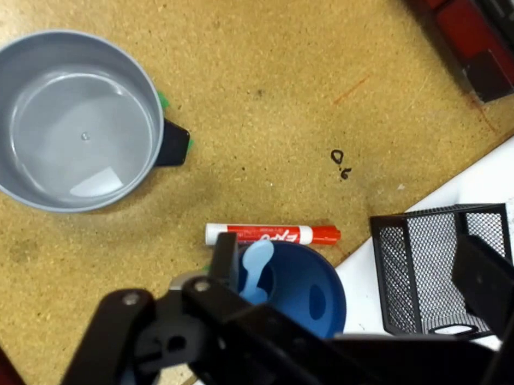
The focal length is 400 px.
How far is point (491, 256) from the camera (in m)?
0.137
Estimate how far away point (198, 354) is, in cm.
11.6
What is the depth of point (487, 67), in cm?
37.8
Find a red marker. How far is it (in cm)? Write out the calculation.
Position in the image: (304, 235)
Edges: (205, 234), (340, 234)
Apparent size = 340 - 205 = 135 px
Actual size ≈ 11.8 cm
Distance = focal length * actual size / apparent size = 400 * 11.8 / 135 = 35.0 cm
